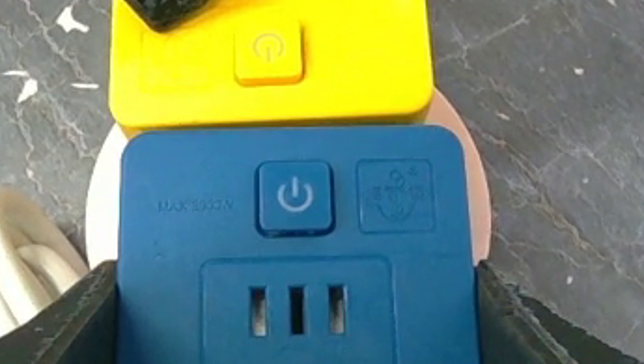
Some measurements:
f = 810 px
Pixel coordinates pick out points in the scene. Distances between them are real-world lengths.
**I want to know how far the point at (532,182) is from the point at (428,183).**
4.2 inches

**Tell me which of the point at (532,182) and the point at (262,271) is more distant from the lens.**
The point at (532,182)

**What's the depth of the point at (361,312) in this frame?**
5.1 inches

**Which of the point at (596,19) or the point at (428,183) is the shorter distance from the camera?**
The point at (428,183)

**Which is the more faraway one, the point at (241,282) or the point at (594,239)?**
The point at (594,239)

